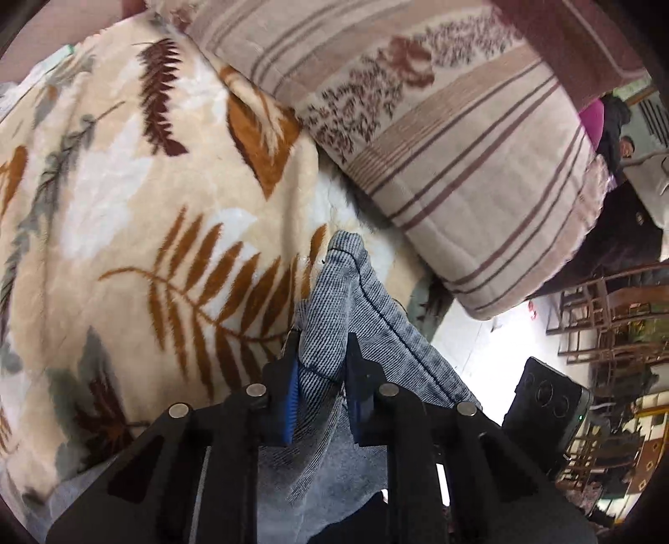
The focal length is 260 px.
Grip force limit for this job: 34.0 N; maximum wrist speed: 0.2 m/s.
1. In this picture, how far from the camera is the point at (379, 64)?
Looks like 16.1 cm.
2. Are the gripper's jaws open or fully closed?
The jaws are partly open, with fabric between them.
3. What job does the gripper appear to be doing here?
Handling a piece of denim clothing
4. What's the distance from my viewpoint to the point at (300, 219)?
Approximately 19.8 cm.
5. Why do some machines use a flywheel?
A flywheel stores rotational energy and helps keep the machine's speed steady.
6. Give me the range from the camera to the striped pillow at (460, 138).
About 17.0 cm from the camera.
7. What's the camera's distance to the leaf-patterned blanket at (126, 209)?
I'd estimate 15.3 cm.
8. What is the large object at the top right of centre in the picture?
It is a pillow with stripes and a floral pattern.
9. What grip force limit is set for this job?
34.0 N
